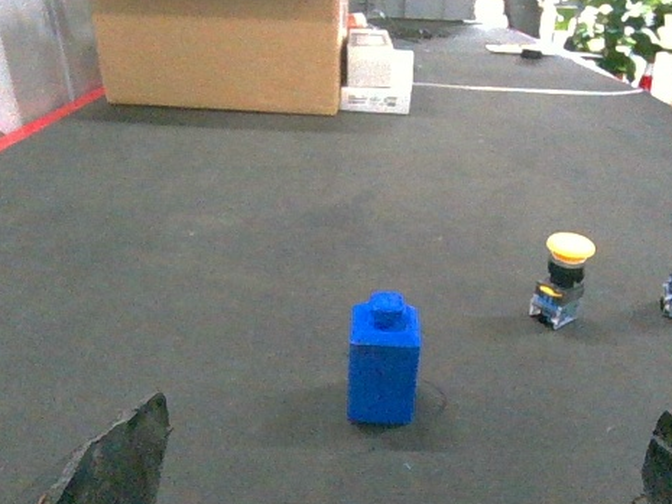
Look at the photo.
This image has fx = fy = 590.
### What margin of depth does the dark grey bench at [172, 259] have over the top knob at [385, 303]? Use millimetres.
253 mm

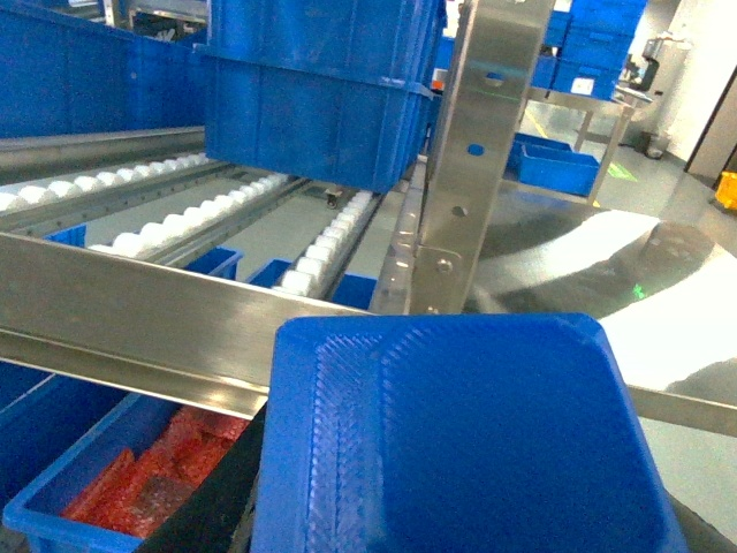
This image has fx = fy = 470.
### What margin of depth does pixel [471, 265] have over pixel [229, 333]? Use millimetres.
96 mm

